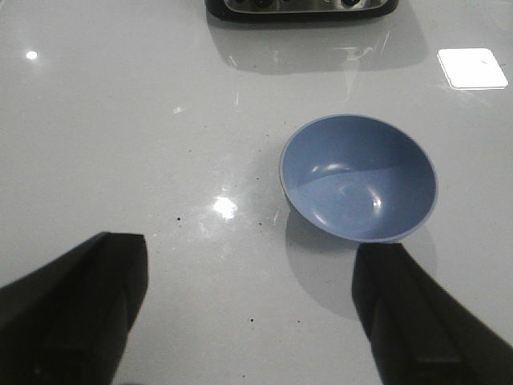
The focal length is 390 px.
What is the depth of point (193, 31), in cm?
54.6
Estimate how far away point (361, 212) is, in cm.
37.6
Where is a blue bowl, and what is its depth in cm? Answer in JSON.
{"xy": [358, 178], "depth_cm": 39.6}
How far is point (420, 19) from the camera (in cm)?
56.3
